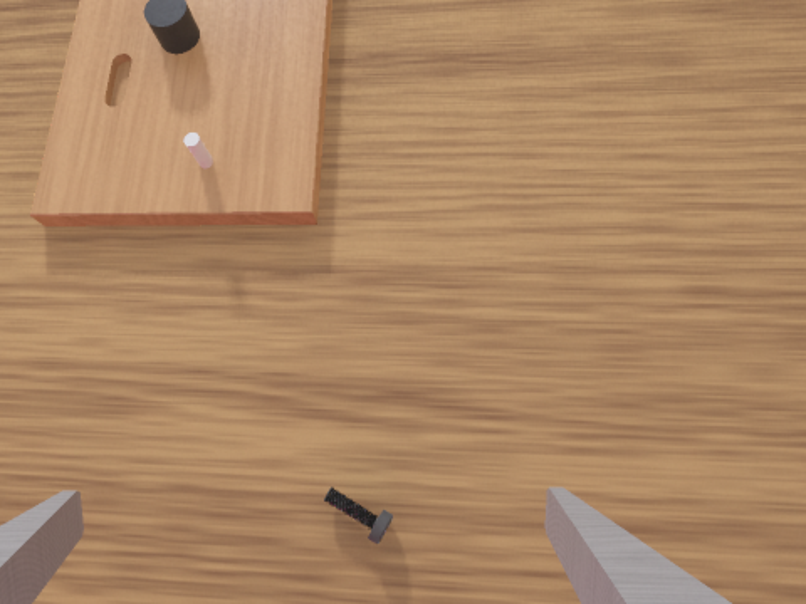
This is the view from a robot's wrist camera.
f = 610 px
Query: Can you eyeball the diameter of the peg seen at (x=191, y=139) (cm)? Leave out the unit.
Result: 0.5
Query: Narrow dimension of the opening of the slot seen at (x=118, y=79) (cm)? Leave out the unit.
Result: 0.8
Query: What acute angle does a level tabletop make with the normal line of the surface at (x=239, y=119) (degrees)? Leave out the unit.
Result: 90
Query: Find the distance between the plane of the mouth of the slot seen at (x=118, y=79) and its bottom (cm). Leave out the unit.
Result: 0.4
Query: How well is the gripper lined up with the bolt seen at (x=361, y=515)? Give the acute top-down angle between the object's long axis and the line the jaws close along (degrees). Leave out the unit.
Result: 31
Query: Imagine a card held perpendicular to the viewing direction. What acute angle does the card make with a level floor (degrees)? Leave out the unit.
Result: 18
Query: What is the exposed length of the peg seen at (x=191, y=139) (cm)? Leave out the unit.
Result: 1.5
